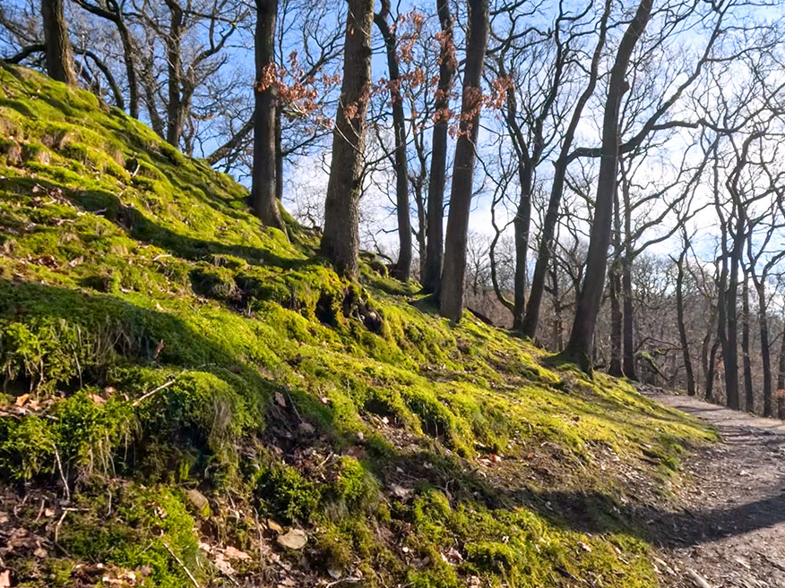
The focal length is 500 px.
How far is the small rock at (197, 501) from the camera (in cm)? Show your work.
Opposite edges: (187, 489), (208, 515)
True size: about 16.4 cm
Size in the image = sqrt((208 - 187)^2 + (515 - 489)^2) = 33 px
Depth = focal length * true size / size in the image = 500 * 16.4 / 33 = 248.5 cm
